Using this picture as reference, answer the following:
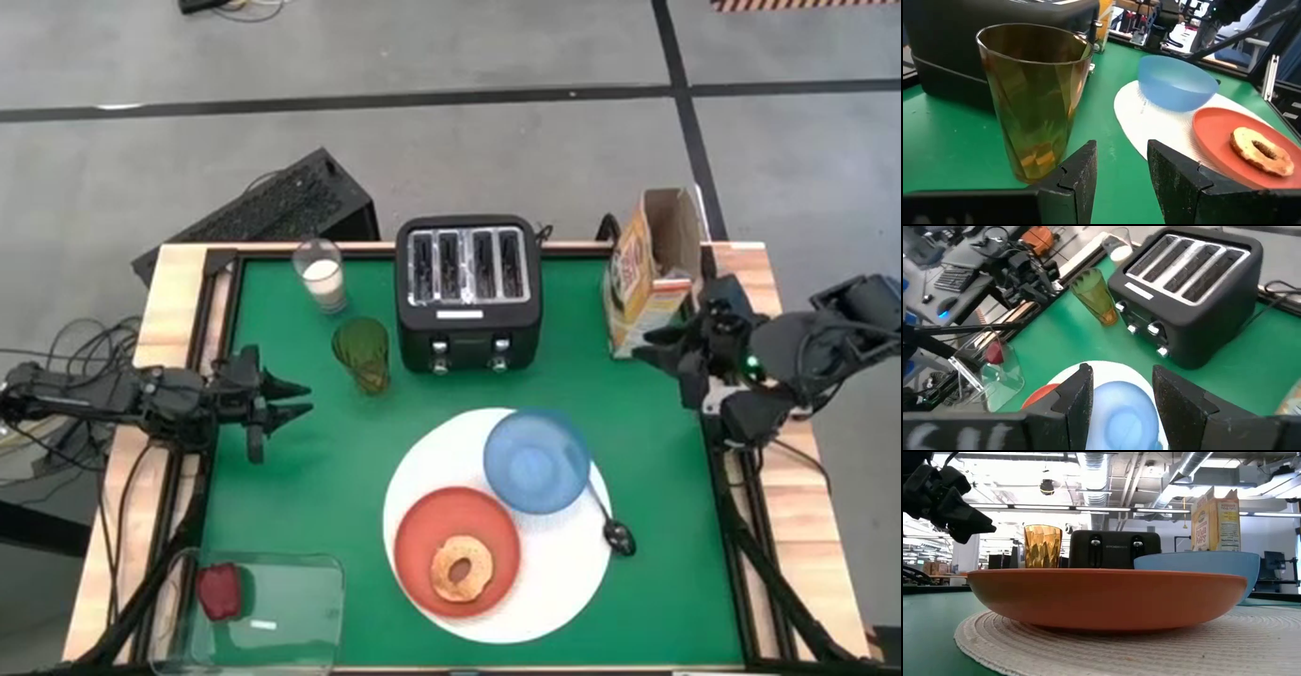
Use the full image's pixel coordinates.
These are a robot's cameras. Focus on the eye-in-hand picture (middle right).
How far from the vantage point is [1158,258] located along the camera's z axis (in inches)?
17.45

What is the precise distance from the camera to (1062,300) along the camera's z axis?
812 millimetres

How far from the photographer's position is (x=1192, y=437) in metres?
0.069

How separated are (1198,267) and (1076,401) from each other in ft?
1.309

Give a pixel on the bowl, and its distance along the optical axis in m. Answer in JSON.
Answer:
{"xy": [1120, 412], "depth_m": 0.452}

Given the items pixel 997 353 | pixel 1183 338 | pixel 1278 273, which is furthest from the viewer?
pixel 1278 273

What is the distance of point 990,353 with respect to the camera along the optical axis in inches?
27.25

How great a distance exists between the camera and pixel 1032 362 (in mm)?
694

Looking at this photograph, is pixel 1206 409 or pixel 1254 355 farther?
pixel 1254 355

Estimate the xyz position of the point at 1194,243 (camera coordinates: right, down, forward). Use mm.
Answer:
(177, -193, 405)

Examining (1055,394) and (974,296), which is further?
(974,296)

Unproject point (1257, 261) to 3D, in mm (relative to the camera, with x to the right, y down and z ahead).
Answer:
(249, -128, 331)

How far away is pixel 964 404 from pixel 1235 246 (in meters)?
0.860

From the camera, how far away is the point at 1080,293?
0.505m

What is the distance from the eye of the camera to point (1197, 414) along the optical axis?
65 millimetres

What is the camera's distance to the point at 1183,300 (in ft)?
1.153

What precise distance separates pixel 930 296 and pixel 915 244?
10.538ft

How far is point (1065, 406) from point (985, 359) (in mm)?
810
